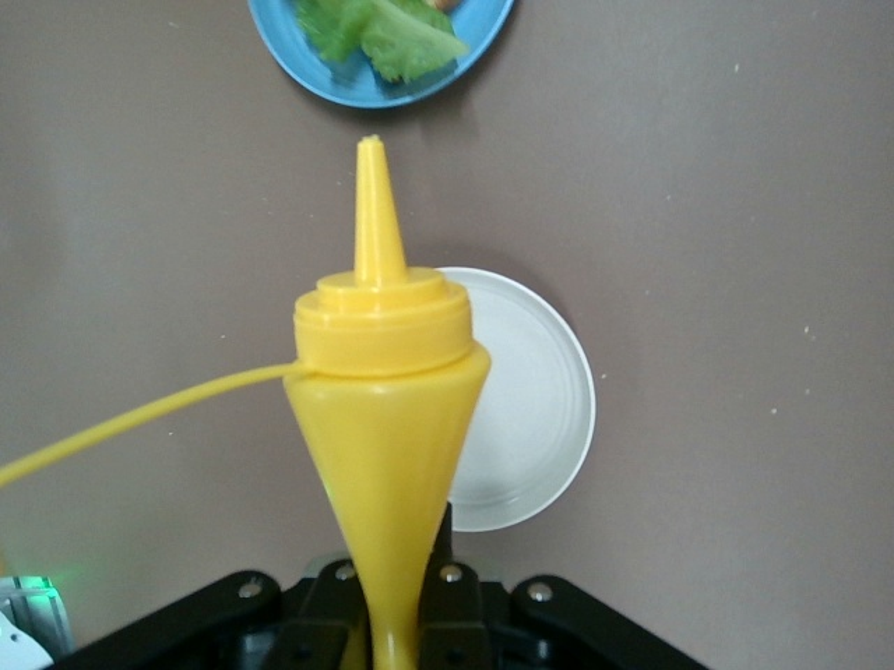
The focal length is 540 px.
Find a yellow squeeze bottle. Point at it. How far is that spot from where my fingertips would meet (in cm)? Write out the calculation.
Where the fingertips would meet: pixel (414, 534), depth ≈ 16.4 cm
Yellow squeeze bottle: pixel (383, 398), depth ≈ 8.7 cm
Forward = object depth − fingertip depth = 8.7 − 16.4 = -7.7 cm
Right of the fingertips ≈ 0.0 cm
Down from the fingertips ≈ -5.0 cm
Distance = √(forward² + right² + down²) = √((-7.7)² + 0.0² + (-5.0)²) = 9.2 cm
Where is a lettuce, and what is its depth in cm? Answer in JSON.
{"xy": [408, 41], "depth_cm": 33.2}
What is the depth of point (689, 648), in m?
0.415
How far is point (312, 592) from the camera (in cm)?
11.1
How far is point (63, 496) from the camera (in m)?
0.523
